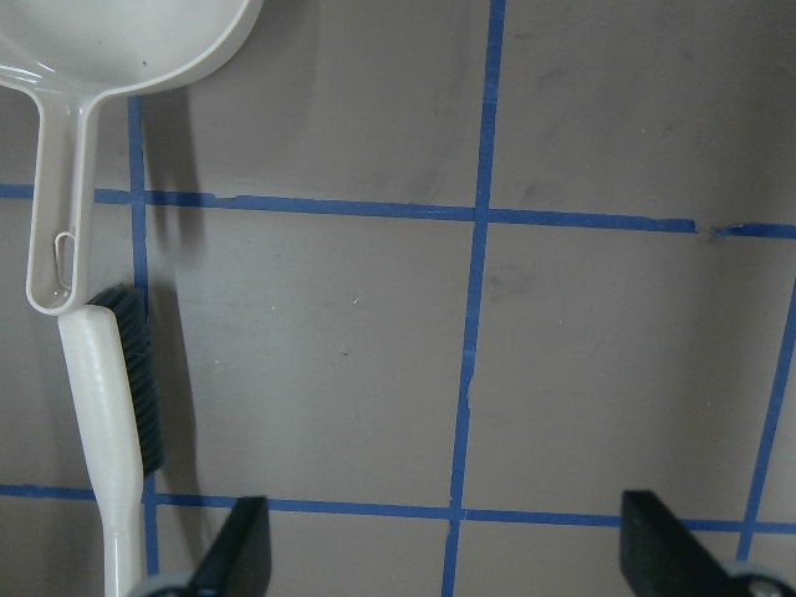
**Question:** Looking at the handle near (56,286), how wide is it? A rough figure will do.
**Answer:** 3 cm, roughly.

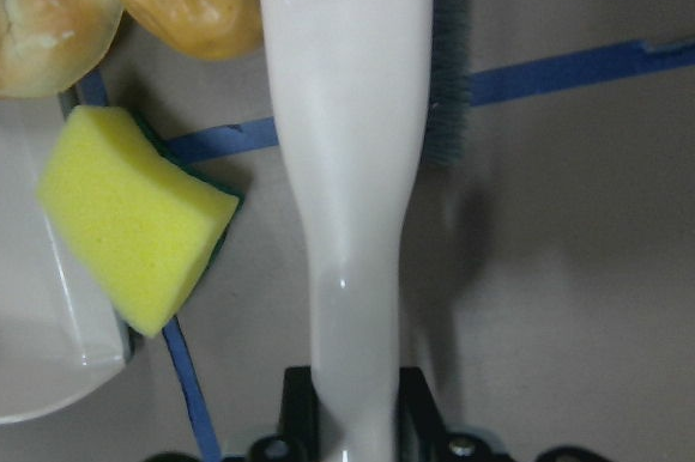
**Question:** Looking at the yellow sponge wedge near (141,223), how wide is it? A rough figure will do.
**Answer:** 6 cm, roughly.

